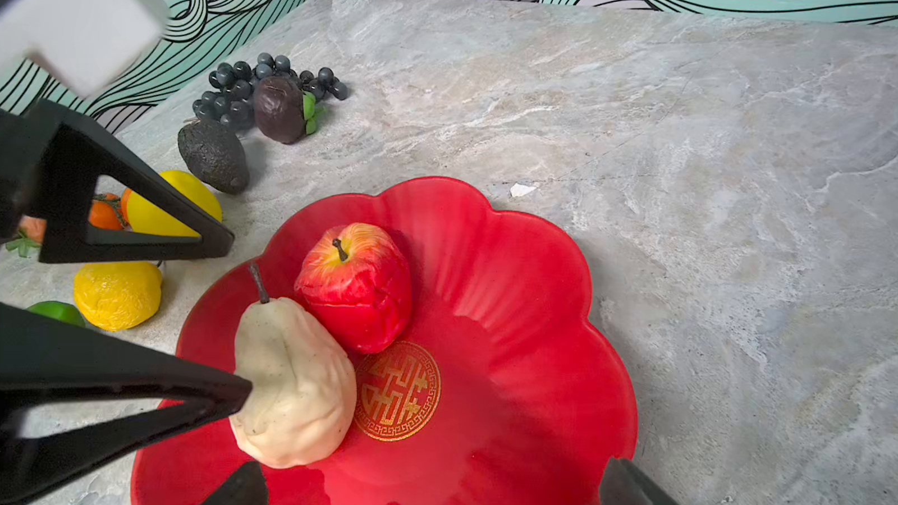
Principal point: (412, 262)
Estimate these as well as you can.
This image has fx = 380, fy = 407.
Along the camera's axes (x right, y down, z forward), how many cm is the smooth lemon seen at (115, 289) from the gripper's fingertips in x, in y, and in z? Make each value positive if it lies on that axis's positive side of the fingertips. -> (-23.7, -3.2, 19.0)
Give the 3D coordinates of the red apple relative to the camera origin, in cm, with the axis convention x right, y down, z forward. -> (-4.4, 1.1, 20.8)
